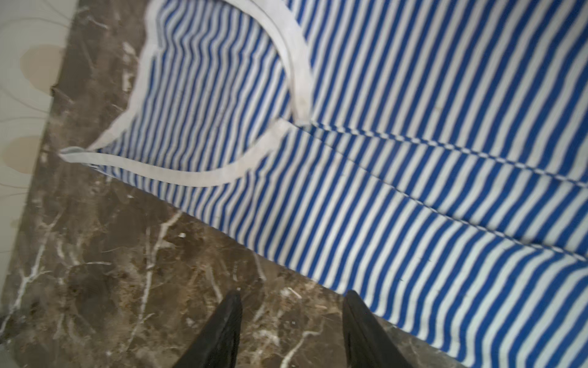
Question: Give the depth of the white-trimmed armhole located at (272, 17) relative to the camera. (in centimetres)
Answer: about 15.1 cm

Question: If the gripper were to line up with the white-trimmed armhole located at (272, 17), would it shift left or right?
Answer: left

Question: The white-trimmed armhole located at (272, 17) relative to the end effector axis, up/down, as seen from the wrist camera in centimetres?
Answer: up by 12.2 cm

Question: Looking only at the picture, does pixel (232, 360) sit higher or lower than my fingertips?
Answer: lower

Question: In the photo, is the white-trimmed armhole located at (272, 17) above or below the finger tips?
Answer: above

